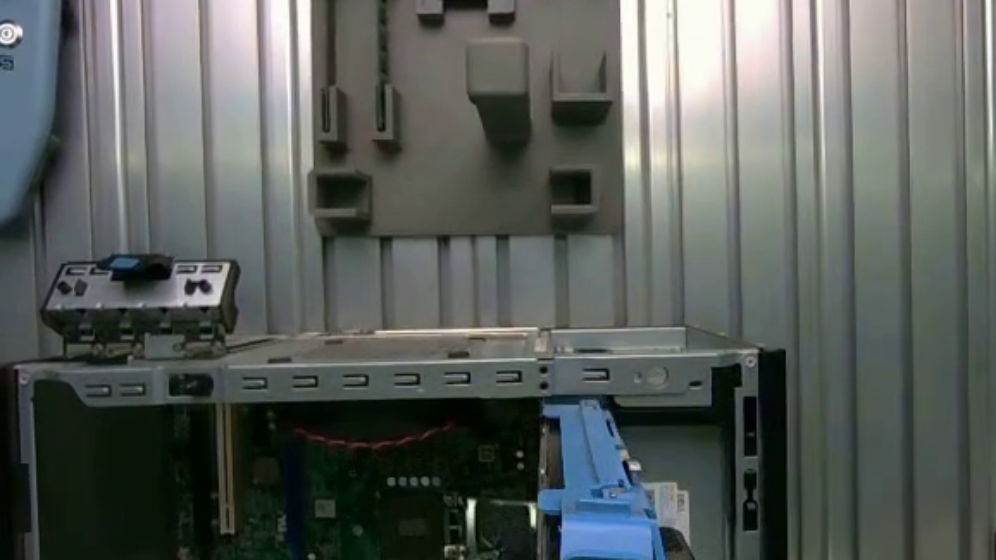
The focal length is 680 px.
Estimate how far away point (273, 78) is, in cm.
46.4
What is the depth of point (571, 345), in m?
0.450
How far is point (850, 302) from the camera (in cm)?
47.2
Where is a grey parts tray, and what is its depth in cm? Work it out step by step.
Position in the image: (469, 24)
Edges: (314, 69), (619, 66)
Span in pixels = √((619 - 314)² + (69 - 66)²) = 305 px
True span ≈ 20.2 cm
Depth = focal length × true span / span in pixels = 680 × 20.2 / 305 = 45.0 cm
